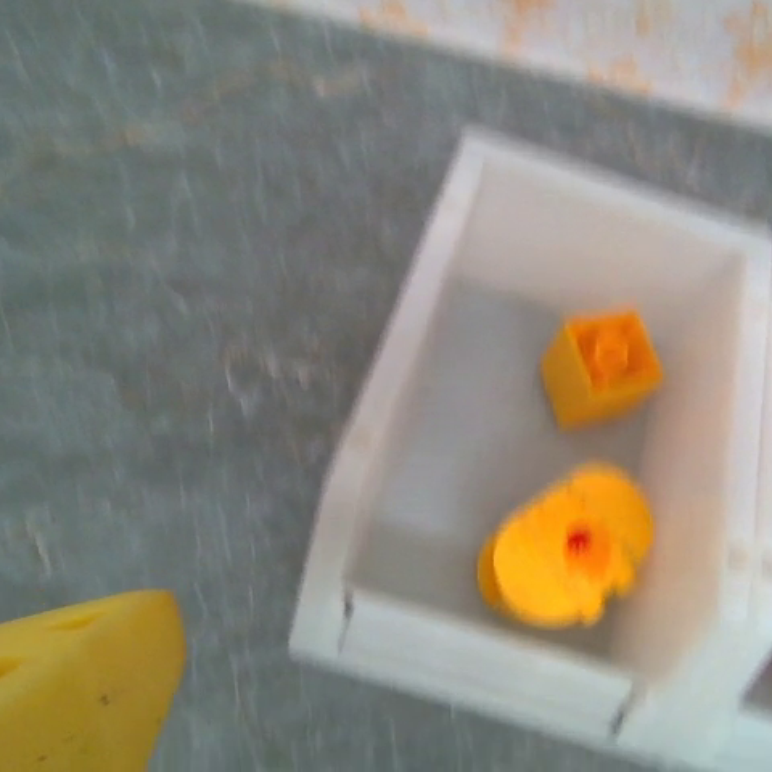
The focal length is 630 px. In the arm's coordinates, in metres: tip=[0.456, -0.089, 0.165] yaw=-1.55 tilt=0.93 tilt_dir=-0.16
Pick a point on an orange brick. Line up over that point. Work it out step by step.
Orange brick: pixel (603, 365)
Going straight down, the gripper lands at: (404, 660)
Offset right in the image ≈ 0.073 m
Offset up in the image ≈ 0.107 m
Image right, in the arm's axes = (cos(yaw), sin(yaw)) = (cos(-1.55), sin(-1.55)) = (0.021, -1.000)
Image up, in the arm's axes = (-sin(yaw), cos(yaw)) = (1.000, 0.021)
Move = offset right · image right + offset up · image up = 0.073 · (0.021, -1.000) + 0.107 · (1.000, 0.021) = (0.109, -0.071) m
New position = tip + move = (0.456, -0.089) + (0.109, -0.071) = (0.565, -0.160) m
Distance to move = √(0.109² + (-0.071)²) = 0.130 m
Already lined up (within 0.02 m)? 0.130 ≥ 0.02, so no
